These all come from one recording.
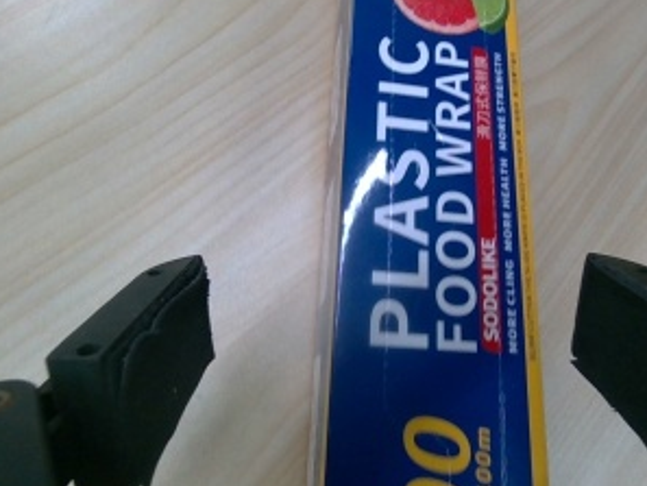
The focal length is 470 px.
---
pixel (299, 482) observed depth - 14.4 cm
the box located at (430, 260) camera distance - 11.0 cm
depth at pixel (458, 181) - 11.7 cm
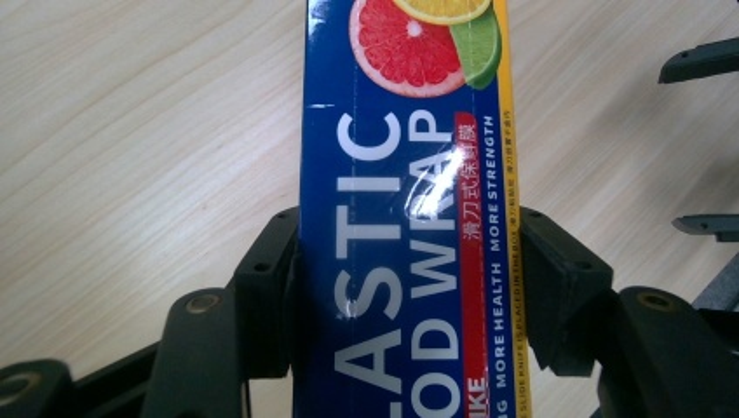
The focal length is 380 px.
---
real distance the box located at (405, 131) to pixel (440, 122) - 0.9 cm
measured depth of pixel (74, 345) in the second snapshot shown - 20.8 cm
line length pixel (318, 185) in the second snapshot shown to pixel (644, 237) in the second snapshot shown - 29.5 cm
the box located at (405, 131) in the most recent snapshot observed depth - 9.2 cm
